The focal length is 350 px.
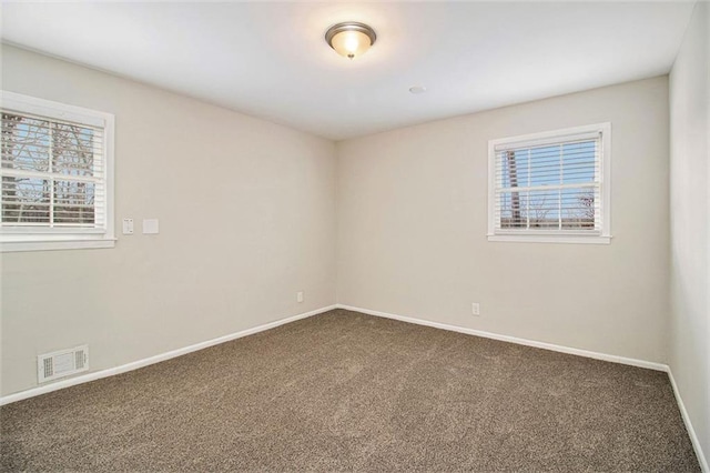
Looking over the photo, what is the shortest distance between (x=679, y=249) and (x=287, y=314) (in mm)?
3887

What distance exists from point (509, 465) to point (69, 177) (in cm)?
357

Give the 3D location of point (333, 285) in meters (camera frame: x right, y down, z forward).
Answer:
(-0.32, 0.74, 5.21)

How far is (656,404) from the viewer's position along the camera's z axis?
239cm

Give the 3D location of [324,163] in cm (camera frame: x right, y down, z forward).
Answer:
(-44, -105, 504)

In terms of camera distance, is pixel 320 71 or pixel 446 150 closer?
pixel 320 71

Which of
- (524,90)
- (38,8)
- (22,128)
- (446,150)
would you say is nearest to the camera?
(38,8)

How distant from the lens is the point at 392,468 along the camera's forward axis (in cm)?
178

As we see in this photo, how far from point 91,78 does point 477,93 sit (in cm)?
335

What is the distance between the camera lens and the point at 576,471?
1.76m

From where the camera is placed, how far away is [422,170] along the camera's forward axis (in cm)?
434

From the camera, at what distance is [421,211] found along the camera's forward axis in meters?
4.36

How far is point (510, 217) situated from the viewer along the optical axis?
3.77 metres

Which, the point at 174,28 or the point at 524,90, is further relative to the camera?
the point at 524,90

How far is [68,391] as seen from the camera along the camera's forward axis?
2.60 meters

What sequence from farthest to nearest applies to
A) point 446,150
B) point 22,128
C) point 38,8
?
point 446,150, point 22,128, point 38,8

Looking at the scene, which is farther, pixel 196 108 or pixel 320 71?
pixel 196 108

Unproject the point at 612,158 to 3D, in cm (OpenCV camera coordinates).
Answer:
(233, -71, 314)

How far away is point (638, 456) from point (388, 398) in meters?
1.43

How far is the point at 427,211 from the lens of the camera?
14.1ft

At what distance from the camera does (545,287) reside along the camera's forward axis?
350 centimetres

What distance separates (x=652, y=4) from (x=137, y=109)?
149 inches

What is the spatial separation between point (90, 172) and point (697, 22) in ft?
14.0
